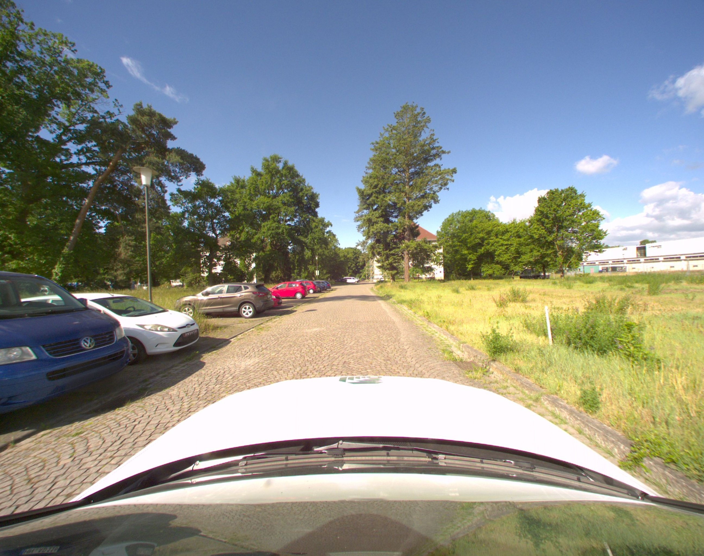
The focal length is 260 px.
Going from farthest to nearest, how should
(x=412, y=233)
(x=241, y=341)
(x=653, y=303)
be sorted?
(x=412, y=233) > (x=653, y=303) > (x=241, y=341)

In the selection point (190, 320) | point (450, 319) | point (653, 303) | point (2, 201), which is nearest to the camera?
point (190, 320)

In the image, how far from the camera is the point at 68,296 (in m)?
4.45

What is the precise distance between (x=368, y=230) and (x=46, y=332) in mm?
43419

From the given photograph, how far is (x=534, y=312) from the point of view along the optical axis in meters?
9.46

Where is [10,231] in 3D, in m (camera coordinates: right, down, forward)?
(-30.16, -3.87, 22.92)

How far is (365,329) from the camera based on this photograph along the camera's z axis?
7889 mm

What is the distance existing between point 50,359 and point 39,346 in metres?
0.20

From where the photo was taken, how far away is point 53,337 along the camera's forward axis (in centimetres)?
330

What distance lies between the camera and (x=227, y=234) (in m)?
46.2

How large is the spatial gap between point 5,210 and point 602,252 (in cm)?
5702

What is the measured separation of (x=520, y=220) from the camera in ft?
142

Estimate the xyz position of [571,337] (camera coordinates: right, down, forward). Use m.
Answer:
(3.82, 1.07, 4.70)

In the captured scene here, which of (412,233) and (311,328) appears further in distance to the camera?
(412,233)

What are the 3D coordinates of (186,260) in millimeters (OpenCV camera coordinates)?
(-23885, -2174, 36924)

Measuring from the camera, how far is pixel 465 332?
21.5 ft

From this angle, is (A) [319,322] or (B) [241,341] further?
(A) [319,322]

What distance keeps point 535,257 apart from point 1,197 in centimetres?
5379

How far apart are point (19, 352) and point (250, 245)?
41.2m

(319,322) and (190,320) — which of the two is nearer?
(190,320)

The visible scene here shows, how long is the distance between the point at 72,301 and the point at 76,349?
152cm

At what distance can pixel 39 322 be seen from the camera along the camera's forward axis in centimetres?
343

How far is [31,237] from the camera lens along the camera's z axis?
23.2 m
